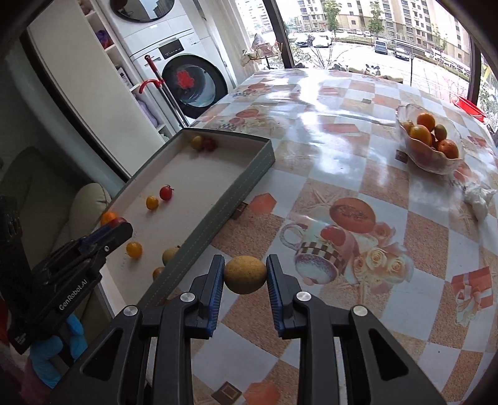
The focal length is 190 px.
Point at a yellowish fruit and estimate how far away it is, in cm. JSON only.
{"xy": [244, 274], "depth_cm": 10.3}
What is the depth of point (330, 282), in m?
0.152
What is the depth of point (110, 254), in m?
0.254
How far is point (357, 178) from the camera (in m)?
0.199
